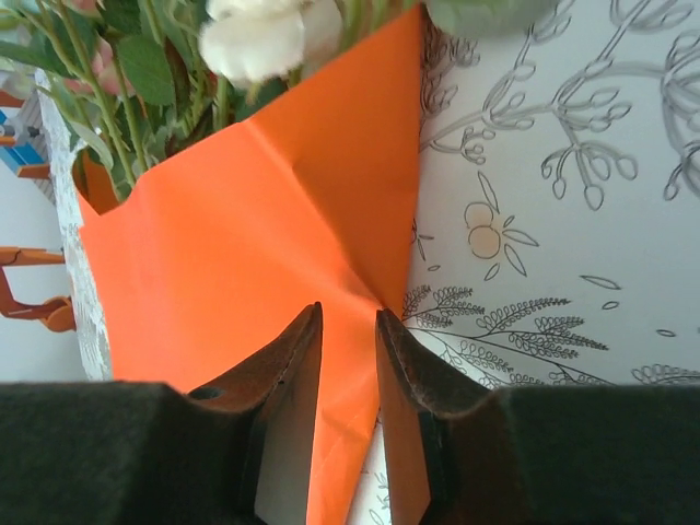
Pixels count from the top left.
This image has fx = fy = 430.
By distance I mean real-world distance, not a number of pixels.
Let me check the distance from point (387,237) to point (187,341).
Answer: 14.6 centimeters.
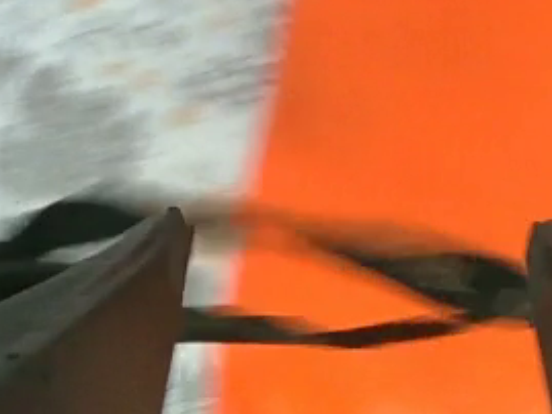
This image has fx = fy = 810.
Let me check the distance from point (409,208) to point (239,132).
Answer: 14.3 centimeters.
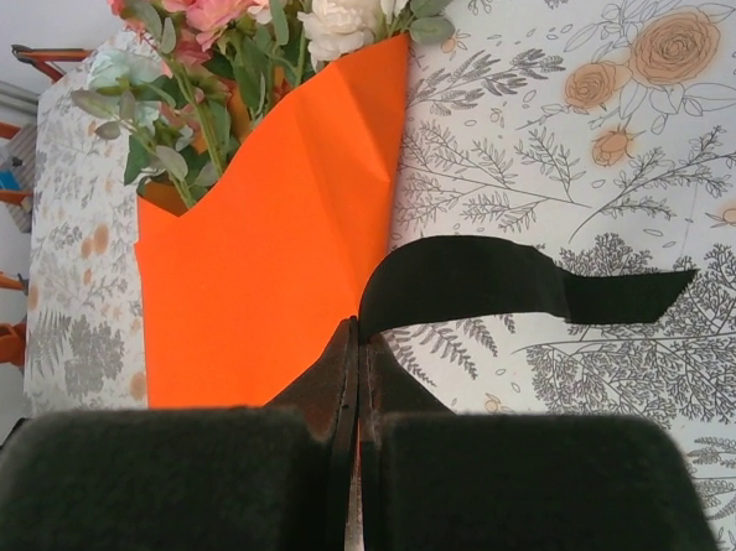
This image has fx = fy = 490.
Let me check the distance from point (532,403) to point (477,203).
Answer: 12.5 centimeters.
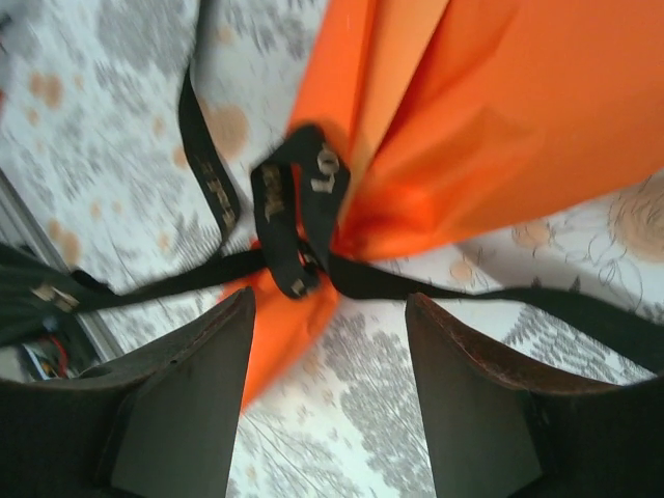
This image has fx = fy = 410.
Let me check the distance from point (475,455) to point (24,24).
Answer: 65.3 centimeters.
